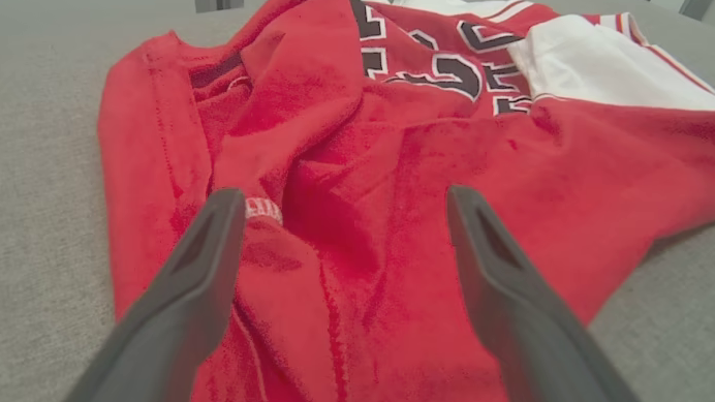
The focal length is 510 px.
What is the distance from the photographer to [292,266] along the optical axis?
14.8cm

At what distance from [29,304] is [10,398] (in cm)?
3.1

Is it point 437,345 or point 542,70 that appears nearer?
point 437,345

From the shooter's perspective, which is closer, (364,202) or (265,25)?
(364,202)

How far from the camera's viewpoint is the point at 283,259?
0.485ft

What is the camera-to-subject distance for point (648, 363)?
0.178 metres

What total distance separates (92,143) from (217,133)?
0.196ft

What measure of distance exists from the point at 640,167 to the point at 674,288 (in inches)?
2.15

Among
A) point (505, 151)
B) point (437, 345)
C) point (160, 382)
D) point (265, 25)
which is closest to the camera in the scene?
point (160, 382)

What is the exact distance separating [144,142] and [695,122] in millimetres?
258

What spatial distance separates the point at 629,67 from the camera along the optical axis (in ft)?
0.896

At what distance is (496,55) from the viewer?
0.294 m

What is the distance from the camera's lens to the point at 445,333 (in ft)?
0.527

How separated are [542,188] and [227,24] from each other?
0.245 m

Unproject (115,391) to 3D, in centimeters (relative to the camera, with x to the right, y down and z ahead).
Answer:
(-2.9, 2.3, 6.2)

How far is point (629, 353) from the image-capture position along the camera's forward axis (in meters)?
0.179

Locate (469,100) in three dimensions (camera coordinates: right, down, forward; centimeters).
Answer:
(5.6, -5.0, 25.0)

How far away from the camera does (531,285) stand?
79 millimetres

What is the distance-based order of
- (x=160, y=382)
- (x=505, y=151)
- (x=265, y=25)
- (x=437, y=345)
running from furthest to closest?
(x=265, y=25) → (x=505, y=151) → (x=437, y=345) → (x=160, y=382)

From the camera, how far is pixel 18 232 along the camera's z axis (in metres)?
0.179

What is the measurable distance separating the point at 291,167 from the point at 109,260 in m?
0.070

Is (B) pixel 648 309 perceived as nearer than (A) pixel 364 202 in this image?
No

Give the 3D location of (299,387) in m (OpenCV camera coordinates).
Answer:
(-0.014, 0.046, 0.130)
